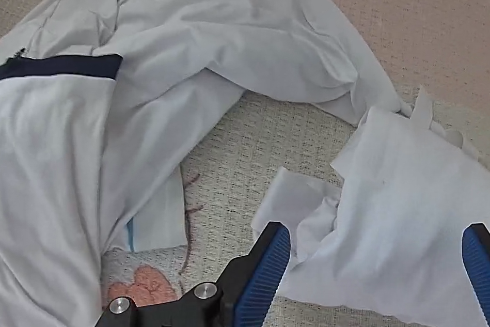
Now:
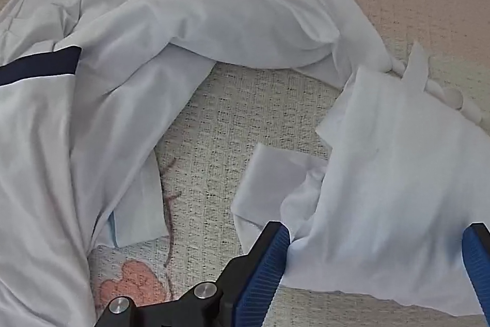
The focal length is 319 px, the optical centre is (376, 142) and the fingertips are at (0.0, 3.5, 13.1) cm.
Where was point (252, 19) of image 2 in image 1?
[283, 54]
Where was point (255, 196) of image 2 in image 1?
[276, 215]
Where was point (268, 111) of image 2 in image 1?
[289, 140]
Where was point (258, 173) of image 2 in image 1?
[279, 194]
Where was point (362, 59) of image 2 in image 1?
[374, 100]
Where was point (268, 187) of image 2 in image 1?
[287, 207]
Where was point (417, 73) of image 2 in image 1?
[423, 114]
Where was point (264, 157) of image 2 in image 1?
[285, 180]
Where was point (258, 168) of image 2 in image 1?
[279, 189]
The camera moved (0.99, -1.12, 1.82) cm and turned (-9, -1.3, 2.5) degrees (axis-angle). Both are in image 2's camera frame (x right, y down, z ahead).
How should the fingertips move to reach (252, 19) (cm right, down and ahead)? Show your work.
In image 1: (283, 54)
Lens distortion: too large to triangulate
Depth ≈ 13.9 cm
Right of the camera ≈ -6.0 cm
Down from the camera ≈ -6.0 cm
From the fingertips = (right, down, depth) − fingertips = (-6.0, -6.0, 13.9) − (0.0, 3.5, 13.1) = (-6.0, -9.5, 0.8) cm
Between the fingers? no
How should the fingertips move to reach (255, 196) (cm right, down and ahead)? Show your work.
In image 1: (276, 215)
Lens distortion: small
Without the rotation = (276, 215) rotated by (9, 1.3, -2.5) degrees = (288, 167)
Parallax in x = 288 − 255 = 33 px
Pixels from centre = 288 − 376 = -88 px
Depth = (focal length × move right − pixels from centre × move ahead) ÷ parallax = (319 × 0.99 − (-88) × 1.82) ÷ 33 = (315.81 − (-160.16)) ÷ 33 = 475.97 ÷ 33 = 14.4 cm
Right of the camera ≈ -5.8 cm
Down from the camera ≈ 2.6 cm
From the fingertips = (right, down, depth) − fingertips = (-5.8, 2.6, 14.4) − (0.0, 3.5, 13.1) = (-5.8, -0.9, 1.3) cm
Between the fingers? no
